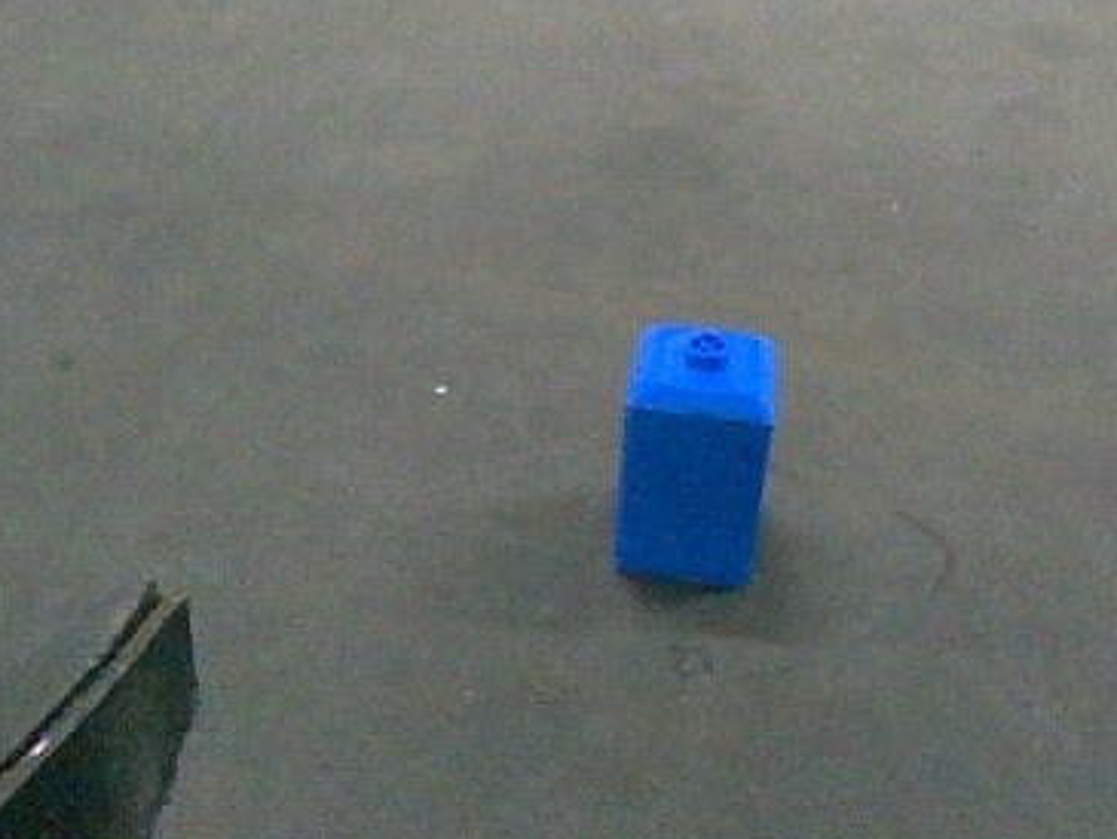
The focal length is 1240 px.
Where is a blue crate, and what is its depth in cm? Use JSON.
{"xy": [705, 381], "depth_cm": 37.5}
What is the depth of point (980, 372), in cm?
51.7
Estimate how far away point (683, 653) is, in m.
0.37
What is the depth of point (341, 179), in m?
0.66
